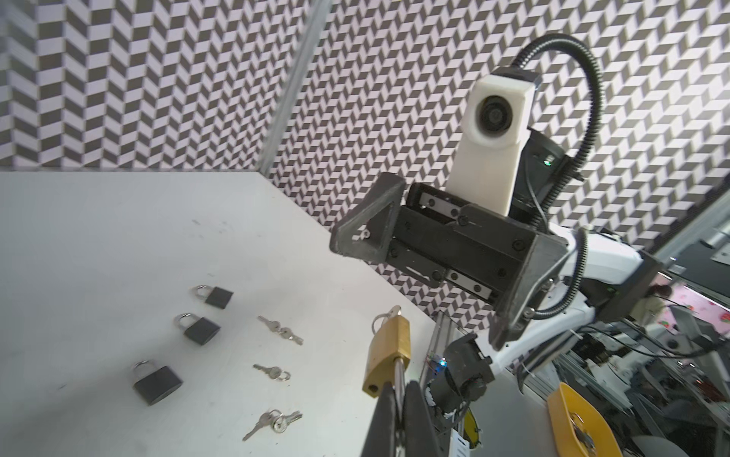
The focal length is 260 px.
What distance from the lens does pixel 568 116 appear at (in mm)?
590

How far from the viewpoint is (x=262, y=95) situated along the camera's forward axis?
698 millimetres

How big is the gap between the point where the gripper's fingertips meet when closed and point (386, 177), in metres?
0.13

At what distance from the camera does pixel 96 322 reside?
0.30 metres

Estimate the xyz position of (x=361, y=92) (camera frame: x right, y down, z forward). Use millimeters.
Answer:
(-89, -413, 710)

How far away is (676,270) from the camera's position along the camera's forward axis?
26.63 inches

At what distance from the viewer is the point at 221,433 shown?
29.3cm

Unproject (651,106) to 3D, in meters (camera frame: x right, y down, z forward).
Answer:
(0.543, -0.293, 0.544)

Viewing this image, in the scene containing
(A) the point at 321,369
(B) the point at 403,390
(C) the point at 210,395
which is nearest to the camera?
(B) the point at 403,390

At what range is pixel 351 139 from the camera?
29.60 inches

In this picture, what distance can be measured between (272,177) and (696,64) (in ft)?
3.52

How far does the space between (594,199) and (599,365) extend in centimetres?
91.3

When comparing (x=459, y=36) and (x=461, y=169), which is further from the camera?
(x=459, y=36)

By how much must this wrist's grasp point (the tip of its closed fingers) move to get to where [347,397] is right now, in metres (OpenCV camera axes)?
(-0.076, 0.170, 0.320)

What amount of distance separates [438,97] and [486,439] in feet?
2.42

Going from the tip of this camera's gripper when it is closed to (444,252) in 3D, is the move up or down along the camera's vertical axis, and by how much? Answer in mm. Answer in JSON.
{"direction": "up", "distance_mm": 50}

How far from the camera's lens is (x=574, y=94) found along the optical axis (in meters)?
0.58

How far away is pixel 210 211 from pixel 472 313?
2.354 feet

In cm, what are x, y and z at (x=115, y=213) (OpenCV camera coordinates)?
(-46.0, -5.8, 42.1)

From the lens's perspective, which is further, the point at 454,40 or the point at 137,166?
the point at 454,40

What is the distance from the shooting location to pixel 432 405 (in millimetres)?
485

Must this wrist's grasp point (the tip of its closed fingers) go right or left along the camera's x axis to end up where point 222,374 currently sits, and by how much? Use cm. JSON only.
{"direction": "left", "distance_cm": 22.7}

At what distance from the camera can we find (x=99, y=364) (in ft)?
0.92

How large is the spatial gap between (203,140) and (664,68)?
1031mm

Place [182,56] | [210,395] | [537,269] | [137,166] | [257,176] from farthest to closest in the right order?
[257,176], [137,166], [182,56], [210,395], [537,269]

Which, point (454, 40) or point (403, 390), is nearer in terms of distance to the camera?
point (403, 390)

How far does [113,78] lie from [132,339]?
16.87 inches
